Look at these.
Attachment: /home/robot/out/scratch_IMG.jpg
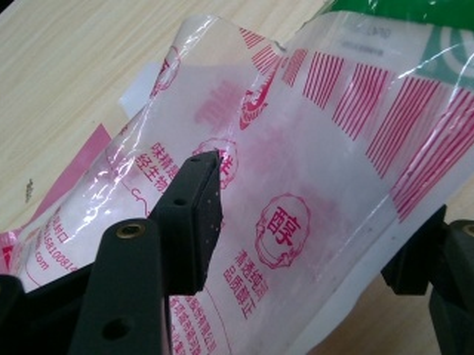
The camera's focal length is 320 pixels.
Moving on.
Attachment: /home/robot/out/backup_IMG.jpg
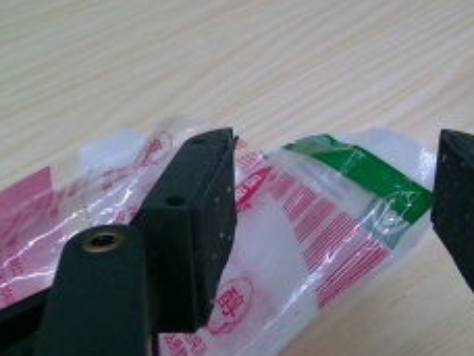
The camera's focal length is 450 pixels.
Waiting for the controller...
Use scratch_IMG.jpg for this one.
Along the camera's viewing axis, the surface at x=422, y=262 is 0.08 metres out.
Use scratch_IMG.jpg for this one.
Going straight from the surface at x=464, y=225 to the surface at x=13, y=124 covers 0.28 metres.
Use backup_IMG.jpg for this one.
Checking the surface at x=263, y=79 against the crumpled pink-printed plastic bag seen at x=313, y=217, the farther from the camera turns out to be the surface at x=263, y=79.
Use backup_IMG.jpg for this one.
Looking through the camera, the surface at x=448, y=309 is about 0.17 metres away.
